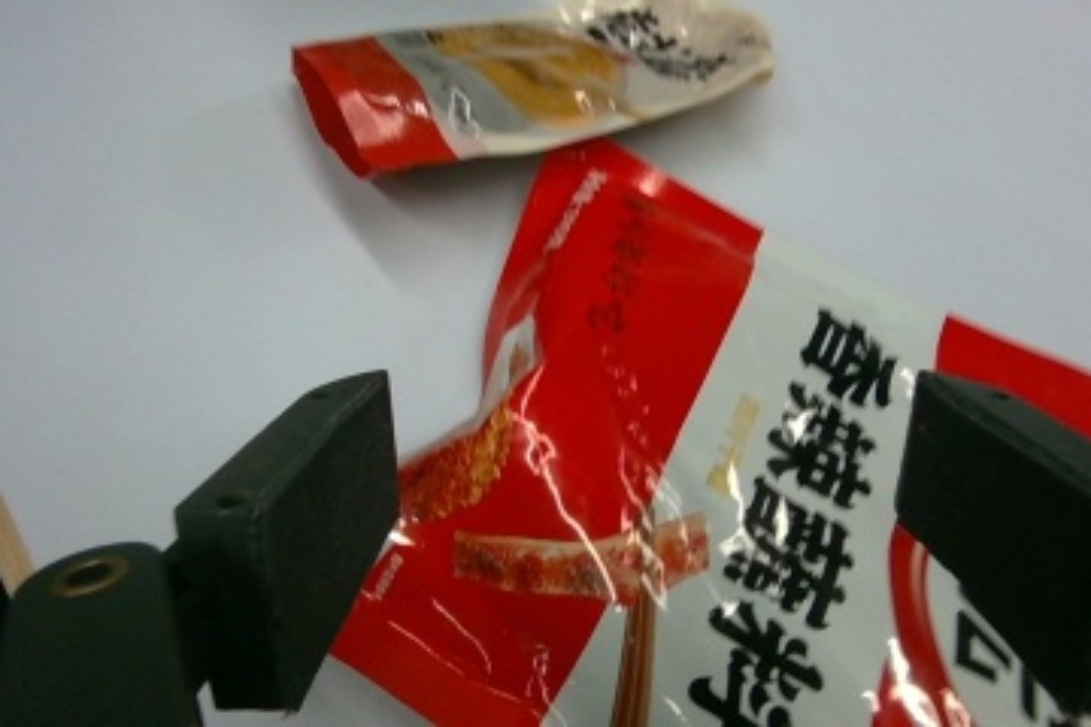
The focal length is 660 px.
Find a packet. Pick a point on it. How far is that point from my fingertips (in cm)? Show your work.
Where the fingertips would meet: pixel (644, 401), depth ≈ 11.2 cm
Packet: pixel (516, 86), depth ≈ 18.2 cm
Forward = object depth - fingertip depth = 18.2 - 11.2 = 7.0 cm
Right of the fingertips ≈ -3.0 cm
Down from the fingertips ≈ -8.3 cm
Straight-line distance = sqrt(forward^2 + right^2 + down^2) = sqrt(7.0^2 + (-3.0)^2 + (-8.3)^2) = 11.3 cm
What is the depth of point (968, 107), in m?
0.251
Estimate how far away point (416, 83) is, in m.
0.174
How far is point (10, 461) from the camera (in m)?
0.139
